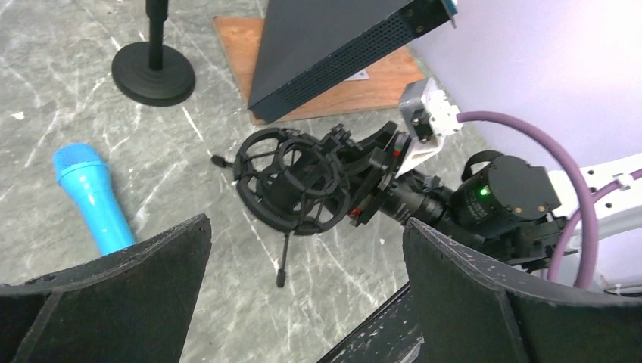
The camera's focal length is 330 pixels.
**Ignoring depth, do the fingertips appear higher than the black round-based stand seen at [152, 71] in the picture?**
no

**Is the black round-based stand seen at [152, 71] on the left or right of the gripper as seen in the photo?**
left

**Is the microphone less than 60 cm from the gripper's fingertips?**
yes

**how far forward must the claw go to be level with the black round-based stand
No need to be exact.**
33 cm

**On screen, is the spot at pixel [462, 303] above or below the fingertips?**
below

